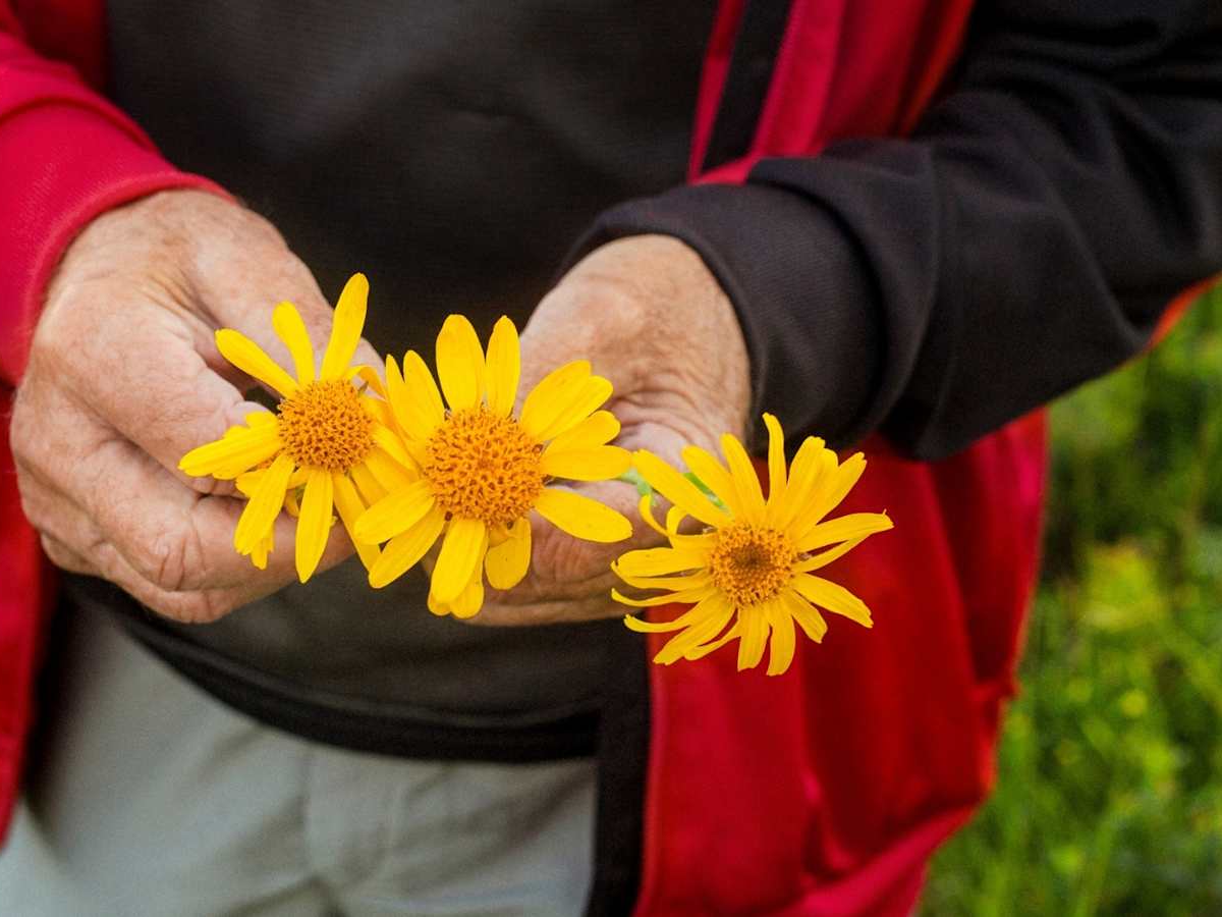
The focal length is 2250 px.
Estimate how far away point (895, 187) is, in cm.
77.8
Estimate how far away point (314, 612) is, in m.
0.858
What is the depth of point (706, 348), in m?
0.703
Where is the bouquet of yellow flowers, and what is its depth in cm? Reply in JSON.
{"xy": [507, 475], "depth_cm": 58.6}
